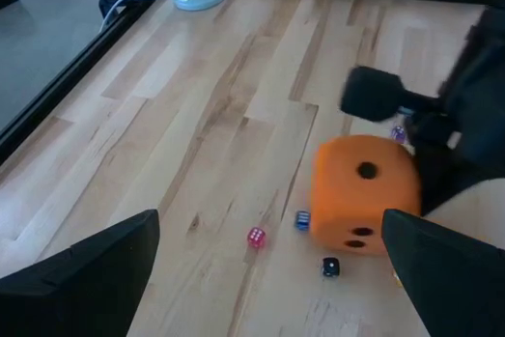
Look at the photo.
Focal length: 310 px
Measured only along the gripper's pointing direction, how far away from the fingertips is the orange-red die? ~111mm
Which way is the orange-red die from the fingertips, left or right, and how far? 77mm right
